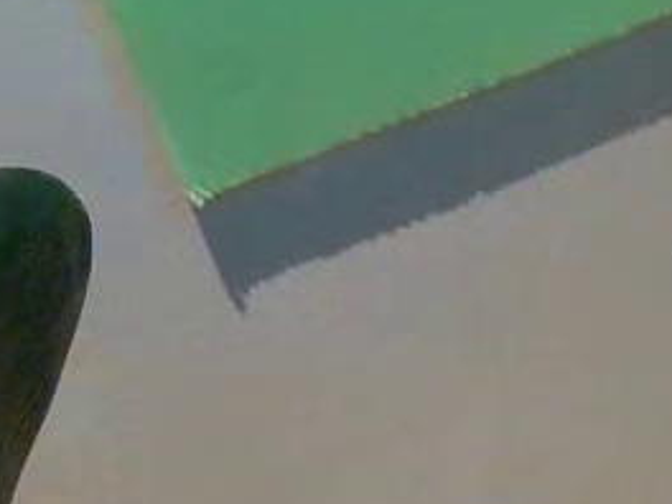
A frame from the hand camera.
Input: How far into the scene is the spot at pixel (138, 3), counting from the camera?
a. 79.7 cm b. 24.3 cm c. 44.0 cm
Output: b
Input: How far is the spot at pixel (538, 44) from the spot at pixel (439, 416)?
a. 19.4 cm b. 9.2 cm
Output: a
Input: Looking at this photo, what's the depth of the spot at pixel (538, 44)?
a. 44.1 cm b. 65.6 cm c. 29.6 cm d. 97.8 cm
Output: c
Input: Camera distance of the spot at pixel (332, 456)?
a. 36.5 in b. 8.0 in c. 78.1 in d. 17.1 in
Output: d
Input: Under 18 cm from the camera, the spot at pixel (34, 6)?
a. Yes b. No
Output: b
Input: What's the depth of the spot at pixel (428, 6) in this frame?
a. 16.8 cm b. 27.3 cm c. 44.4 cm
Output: b
